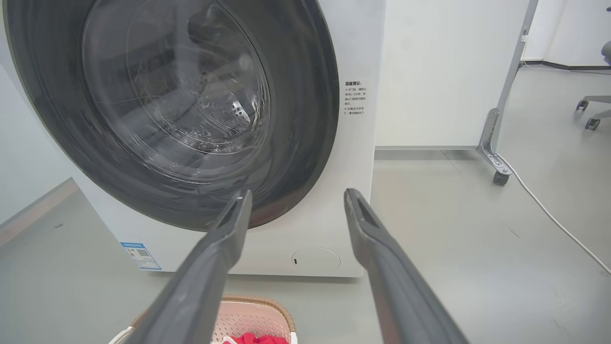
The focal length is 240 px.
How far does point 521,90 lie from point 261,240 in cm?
257.9

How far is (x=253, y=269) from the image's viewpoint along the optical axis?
0.611 meters

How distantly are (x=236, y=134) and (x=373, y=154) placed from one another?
0.817 feet

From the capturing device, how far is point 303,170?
1.306 ft

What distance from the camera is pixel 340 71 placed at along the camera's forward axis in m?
0.329

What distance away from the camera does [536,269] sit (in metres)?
0.593

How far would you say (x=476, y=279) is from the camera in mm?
592

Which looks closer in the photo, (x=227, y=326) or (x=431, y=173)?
(x=227, y=326)

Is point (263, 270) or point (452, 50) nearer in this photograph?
point (263, 270)

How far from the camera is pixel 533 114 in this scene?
1490 mm

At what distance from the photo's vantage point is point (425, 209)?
0.835 m

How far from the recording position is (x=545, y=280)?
564 millimetres

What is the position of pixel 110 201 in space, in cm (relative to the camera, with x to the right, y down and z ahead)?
(-43.1, 2.2, 50.9)

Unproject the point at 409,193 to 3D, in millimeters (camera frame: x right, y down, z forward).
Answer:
(410, 10, 920)

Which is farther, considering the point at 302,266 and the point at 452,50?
the point at 452,50

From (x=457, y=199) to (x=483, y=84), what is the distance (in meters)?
0.448

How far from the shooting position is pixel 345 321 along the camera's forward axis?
53.9cm

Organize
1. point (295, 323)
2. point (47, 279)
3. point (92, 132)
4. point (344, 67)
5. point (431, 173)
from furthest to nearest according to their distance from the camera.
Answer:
point (431, 173)
point (47, 279)
point (295, 323)
point (92, 132)
point (344, 67)

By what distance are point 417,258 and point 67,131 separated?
842 millimetres

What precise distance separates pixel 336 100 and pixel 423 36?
28.04 inches

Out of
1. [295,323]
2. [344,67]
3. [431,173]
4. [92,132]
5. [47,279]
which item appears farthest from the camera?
[431,173]

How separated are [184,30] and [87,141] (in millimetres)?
269

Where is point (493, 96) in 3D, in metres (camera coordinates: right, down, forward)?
(0.731, -0.368, 0.883)
